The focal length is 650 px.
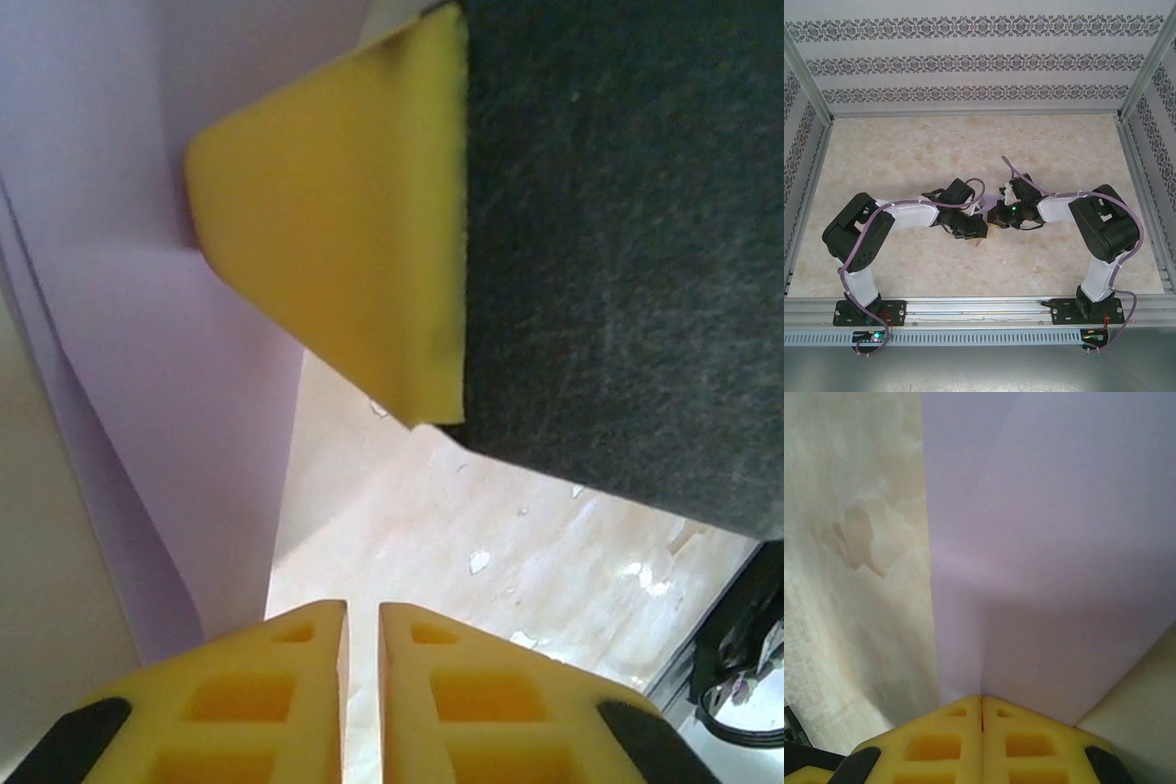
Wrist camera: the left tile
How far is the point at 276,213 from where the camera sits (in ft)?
0.20

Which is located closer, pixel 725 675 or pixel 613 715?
pixel 613 715

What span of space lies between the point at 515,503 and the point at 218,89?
0.11 meters

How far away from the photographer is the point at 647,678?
0.27 m

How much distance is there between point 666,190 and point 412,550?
94 millimetres

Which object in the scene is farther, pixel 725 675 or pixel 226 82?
pixel 725 675

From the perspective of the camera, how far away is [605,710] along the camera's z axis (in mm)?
63

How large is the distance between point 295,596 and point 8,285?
0.07 meters

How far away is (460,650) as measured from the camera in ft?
0.25

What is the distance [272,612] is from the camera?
0.346 ft

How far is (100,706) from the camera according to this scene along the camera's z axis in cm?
6.1

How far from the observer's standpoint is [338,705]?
69 millimetres

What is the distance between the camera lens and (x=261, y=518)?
3.85 inches

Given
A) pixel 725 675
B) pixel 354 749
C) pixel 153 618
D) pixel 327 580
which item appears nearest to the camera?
pixel 153 618

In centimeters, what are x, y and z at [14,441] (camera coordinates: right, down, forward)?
(-4.2, 0.6, 6.9)

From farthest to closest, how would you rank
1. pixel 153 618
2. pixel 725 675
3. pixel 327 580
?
pixel 725 675
pixel 327 580
pixel 153 618

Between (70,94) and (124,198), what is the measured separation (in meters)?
0.01

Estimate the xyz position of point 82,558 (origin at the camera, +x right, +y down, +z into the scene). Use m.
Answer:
(-0.039, 0.021, 0.079)

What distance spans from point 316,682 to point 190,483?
3.3 cm

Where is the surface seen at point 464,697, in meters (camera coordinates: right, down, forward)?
(0.008, 0.034, 0.073)

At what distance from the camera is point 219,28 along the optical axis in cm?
7.2

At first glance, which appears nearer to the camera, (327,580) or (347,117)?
(347,117)

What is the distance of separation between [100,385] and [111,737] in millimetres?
38
